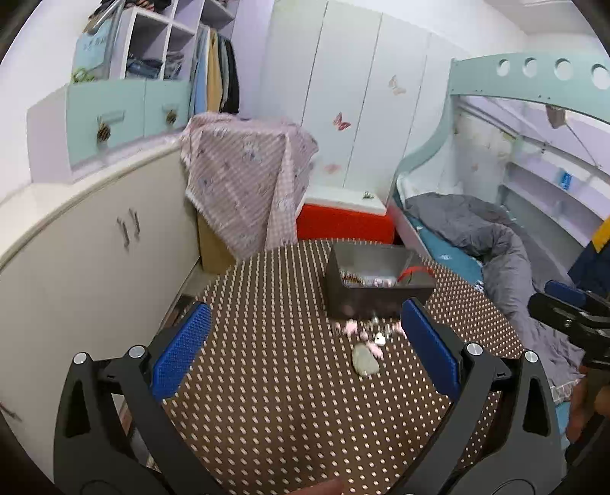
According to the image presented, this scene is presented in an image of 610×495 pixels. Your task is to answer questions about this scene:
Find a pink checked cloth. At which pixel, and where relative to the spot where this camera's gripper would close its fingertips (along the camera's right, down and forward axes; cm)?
(244, 179), offset (-26.8, -28.3, 85.9)

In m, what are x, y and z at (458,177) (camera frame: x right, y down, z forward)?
(1.287, -0.496, 1.648)

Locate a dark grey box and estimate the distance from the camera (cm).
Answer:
(378, 295), 28.1 cm

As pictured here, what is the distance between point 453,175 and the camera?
1.644 metres

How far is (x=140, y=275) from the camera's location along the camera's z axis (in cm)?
70.0

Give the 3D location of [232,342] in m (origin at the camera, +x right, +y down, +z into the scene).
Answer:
(-0.086, 0.125, 0.247)

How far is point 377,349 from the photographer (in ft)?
0.850

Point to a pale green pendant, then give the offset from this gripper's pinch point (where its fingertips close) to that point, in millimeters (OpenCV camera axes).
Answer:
[365, 361], offset (70, 112, 112)

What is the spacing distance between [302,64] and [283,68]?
128 millimetres

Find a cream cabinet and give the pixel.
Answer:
(95, 248)

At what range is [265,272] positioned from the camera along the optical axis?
1.193ft

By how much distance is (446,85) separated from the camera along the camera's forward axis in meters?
1.285

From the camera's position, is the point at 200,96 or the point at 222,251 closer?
the point at 200,96

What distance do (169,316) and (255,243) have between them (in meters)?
0.573

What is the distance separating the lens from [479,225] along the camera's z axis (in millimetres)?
1076

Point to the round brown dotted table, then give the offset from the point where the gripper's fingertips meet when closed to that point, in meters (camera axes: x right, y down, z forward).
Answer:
[267,400], offset (-0.039, 0.132, 0.064)

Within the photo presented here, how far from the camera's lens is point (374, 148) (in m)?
1.600

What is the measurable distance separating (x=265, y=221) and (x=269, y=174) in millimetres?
214

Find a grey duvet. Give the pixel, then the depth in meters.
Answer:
(496, 244), 0.910 meters

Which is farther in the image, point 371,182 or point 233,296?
point 371,182

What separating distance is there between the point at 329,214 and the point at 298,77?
0.979 metres

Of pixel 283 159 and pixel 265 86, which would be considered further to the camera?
pixel 265 86

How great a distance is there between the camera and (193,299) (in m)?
1.129
